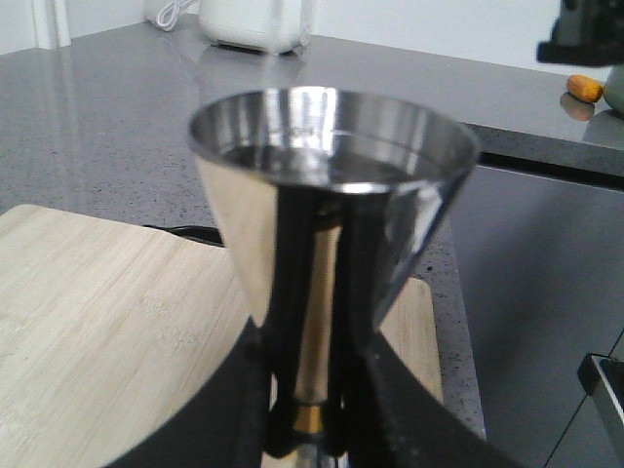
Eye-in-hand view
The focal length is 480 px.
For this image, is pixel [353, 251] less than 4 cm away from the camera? nope
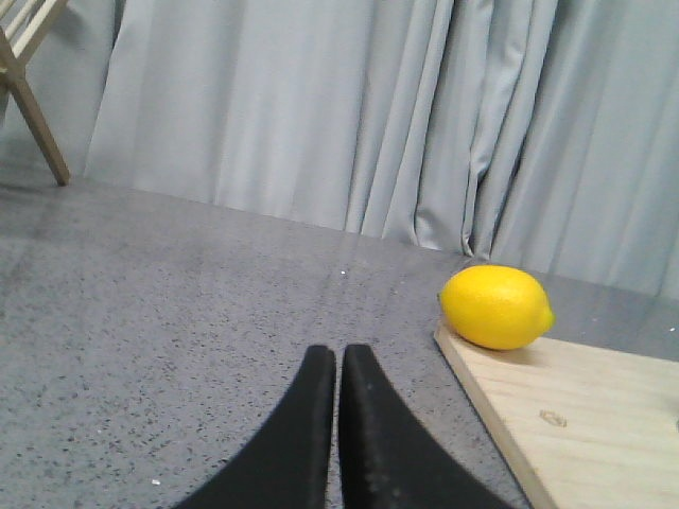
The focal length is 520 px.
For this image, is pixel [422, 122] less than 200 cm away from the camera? yep
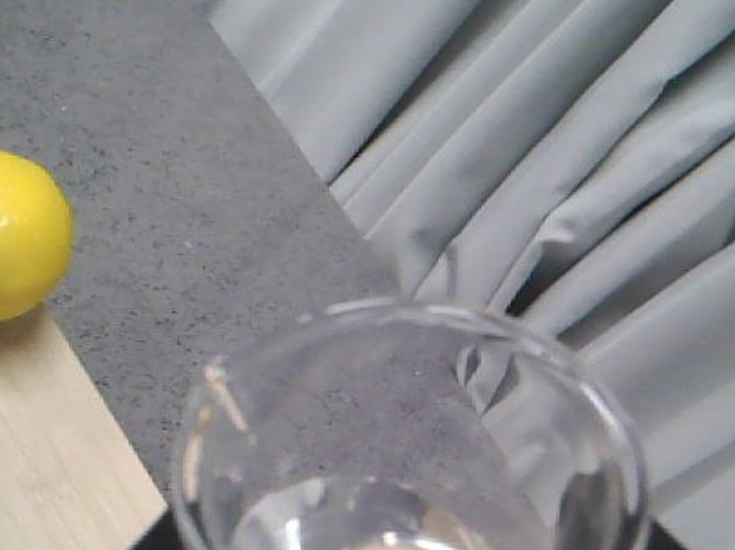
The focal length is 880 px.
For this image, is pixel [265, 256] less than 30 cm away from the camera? nope
